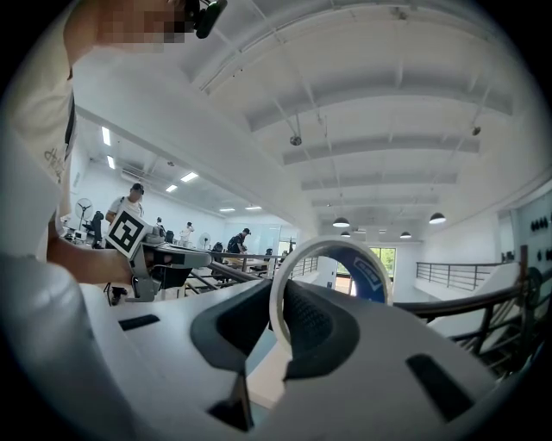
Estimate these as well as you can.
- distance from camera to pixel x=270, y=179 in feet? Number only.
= 11.0
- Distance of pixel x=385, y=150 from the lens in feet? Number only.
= 7.6
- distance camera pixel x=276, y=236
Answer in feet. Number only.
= 18.8
